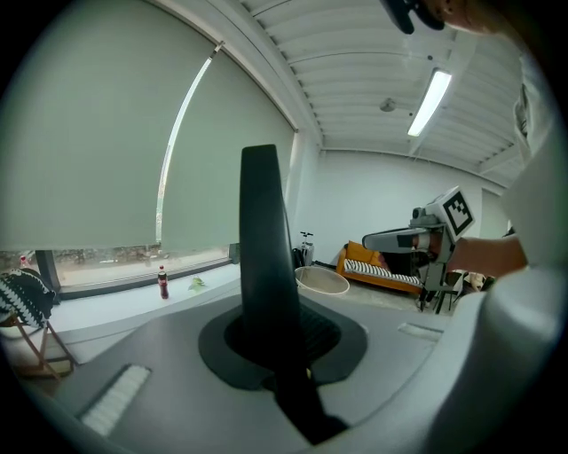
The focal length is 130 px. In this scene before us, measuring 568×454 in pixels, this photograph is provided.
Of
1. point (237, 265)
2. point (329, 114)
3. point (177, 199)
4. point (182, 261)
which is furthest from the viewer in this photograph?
point (329, 114)

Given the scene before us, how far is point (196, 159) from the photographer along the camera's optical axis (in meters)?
0.84

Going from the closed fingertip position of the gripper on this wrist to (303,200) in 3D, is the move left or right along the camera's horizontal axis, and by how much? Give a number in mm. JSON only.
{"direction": "right", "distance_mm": 403}

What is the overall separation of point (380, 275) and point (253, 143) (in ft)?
8.54

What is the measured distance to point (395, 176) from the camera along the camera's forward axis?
2.18m

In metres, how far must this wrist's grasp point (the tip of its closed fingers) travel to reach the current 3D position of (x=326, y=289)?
1.66

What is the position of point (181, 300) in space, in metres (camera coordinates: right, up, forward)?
(-0.685, -0.517, 0.719)

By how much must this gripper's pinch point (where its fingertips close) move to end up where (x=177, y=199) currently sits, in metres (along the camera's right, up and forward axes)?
(-0.735, 0.235, 0.677)

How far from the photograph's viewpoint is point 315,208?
2959 millimetres

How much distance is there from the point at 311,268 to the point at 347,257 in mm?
1240

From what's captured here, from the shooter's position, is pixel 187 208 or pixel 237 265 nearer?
pixel 187 208

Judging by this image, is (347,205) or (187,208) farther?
(347,205)

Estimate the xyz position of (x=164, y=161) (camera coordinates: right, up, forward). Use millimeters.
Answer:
(-755, 411, 653)

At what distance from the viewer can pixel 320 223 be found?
114.57 inches

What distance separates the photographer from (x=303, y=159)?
208.8cm

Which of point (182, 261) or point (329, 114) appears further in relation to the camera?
point (329, 114)

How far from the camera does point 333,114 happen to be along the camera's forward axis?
1807 millimetres

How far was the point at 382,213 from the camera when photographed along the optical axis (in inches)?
91.89

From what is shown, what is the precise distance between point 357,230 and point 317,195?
45.45 inches

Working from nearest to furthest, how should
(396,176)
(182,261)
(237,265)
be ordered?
(182,261) < (237,265) < (396,176)

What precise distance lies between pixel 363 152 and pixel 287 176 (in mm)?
1939

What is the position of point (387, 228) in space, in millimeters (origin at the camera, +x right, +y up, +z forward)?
(2153, -67, 2299)

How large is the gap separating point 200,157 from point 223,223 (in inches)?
23.90

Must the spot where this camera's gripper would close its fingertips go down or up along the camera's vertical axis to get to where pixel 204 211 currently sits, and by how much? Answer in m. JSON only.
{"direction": "up", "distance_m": 0.164}

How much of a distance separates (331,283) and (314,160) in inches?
92.07

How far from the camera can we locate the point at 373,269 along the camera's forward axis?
197.7 centimetres

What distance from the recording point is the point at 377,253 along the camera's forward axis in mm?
2206
